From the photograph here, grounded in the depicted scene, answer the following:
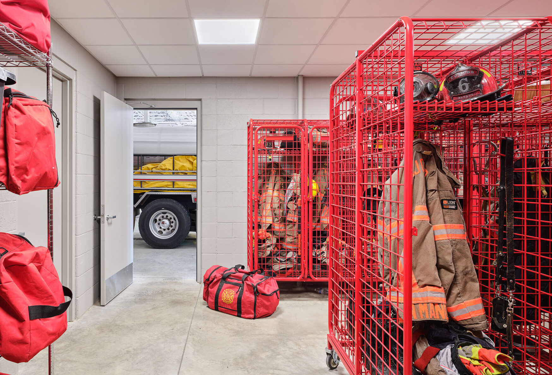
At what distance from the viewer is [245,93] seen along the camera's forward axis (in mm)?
4094

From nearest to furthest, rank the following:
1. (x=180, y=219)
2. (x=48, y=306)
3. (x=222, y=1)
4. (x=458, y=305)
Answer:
(x=48, y=306) → (x=458, y=305) → (x=222, y=1) → (x=180, y=219)

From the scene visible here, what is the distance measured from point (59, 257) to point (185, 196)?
3220 mm

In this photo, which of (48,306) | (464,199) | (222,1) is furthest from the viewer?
(222,1)

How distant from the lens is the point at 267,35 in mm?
2934

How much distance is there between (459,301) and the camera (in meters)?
1.44

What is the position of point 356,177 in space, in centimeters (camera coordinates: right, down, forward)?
(40, -5, 159)

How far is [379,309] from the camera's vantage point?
4.71 feet

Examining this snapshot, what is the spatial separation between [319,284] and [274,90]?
2.49 m

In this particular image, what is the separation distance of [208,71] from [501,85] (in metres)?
3.21

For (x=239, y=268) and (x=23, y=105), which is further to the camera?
(x=239, y=268)

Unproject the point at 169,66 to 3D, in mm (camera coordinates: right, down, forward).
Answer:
(-1225, -1389, 3682)

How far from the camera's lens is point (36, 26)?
4.42 feet

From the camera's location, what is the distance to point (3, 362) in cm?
198

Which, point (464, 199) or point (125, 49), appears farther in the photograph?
point (125, 49)

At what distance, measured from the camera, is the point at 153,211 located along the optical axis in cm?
586

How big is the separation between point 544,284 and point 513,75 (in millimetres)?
1178

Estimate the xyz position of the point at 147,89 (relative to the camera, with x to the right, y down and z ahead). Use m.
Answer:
(-1.62, -1.25, 4.08)

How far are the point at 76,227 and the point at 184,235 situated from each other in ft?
9.93

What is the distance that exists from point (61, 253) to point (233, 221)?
6.02 ft

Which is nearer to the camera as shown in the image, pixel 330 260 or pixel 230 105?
pixel 330 260

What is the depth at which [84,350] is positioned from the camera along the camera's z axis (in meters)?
2.42

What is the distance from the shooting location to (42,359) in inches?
91.3
